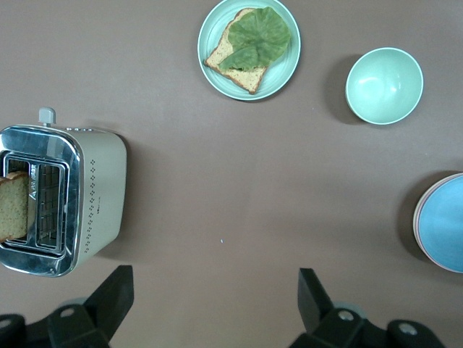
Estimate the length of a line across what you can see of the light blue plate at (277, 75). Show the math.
Physical size ≈ 19.8 cm
Opposite edges: (197, 50), (299, 50)
Size in pixels = 299 − 197 = 102 px
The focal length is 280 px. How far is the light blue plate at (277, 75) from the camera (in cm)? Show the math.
Distance from the camera = focal length × physical size / size in pixels = 280 × 19.8 / 102 = 54.4 cm
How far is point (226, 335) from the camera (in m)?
0.652
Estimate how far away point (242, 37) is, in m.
0.530
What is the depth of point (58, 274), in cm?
47.4
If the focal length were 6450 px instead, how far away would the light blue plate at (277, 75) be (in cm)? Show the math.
Distance from the camera = focal length × physical size / size in pixels = 6450 × 19.8 / 102 = 1252.1 cm
